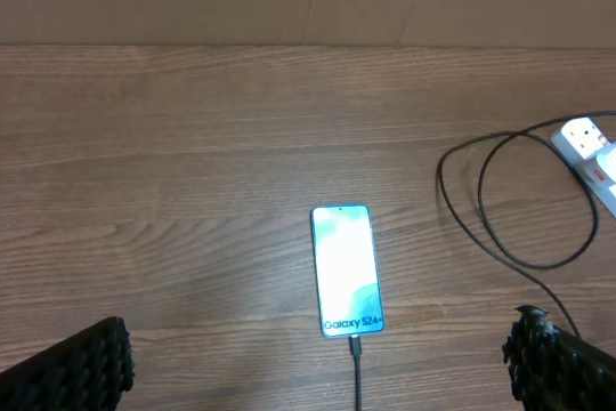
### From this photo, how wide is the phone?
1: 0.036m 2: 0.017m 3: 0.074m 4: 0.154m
3

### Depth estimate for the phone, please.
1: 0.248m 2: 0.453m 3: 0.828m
2

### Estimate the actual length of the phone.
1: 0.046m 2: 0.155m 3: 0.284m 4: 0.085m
2

